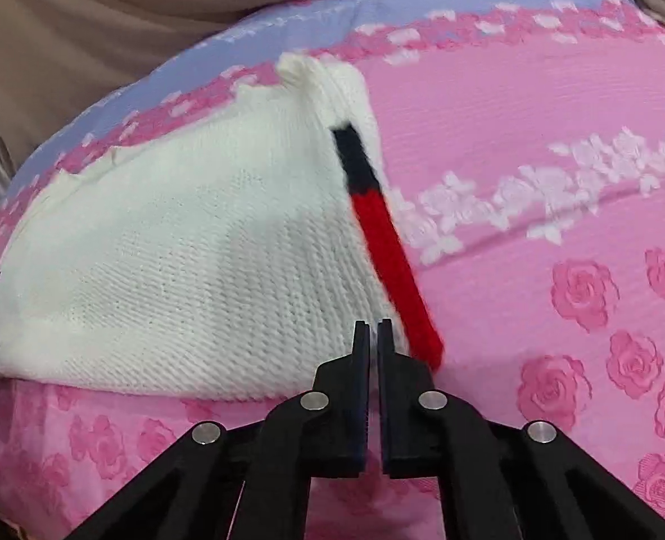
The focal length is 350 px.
> How far into the scene is point [237, 46], counting from the camera? Tell me briefly.
Roughly 43.8 cm from the viewpoint.
> Can you tell me which is farther away, point [327, 377] or point [545, 133]? Answer in a sentence.
Point [545, 133] is more distant.
> What's the depth to point [164, 50]? Answer in a sentence.
It's 58.0 cm away.
> From where this photo was taken, how far away is point [653, 140]? Tell me briefly.
15.7 cm from the camera.
> what depth is point [399, 103] at
Tell me briefly.
Close to 24.9 cm.
